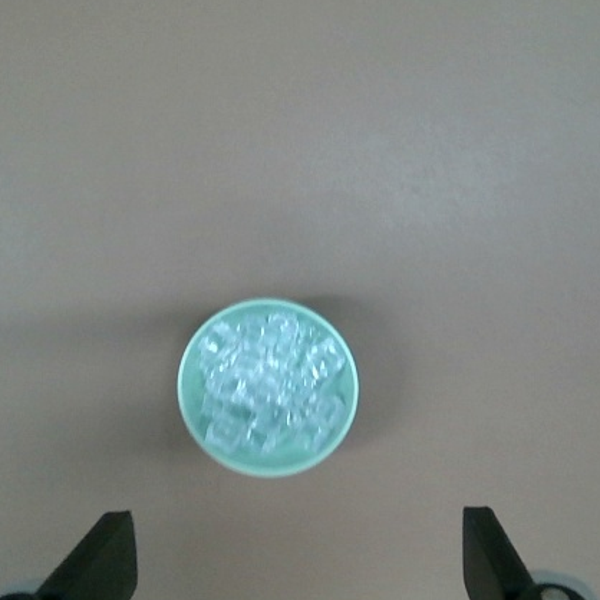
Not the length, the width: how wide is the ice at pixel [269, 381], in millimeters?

roughly 99 millimeters

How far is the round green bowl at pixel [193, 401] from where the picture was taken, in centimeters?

roughly 42.2 centimeters

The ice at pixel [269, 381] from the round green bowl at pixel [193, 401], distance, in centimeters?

roughly 5.9 centimeters

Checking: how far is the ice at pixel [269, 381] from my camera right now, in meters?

roughly 0.425 meters

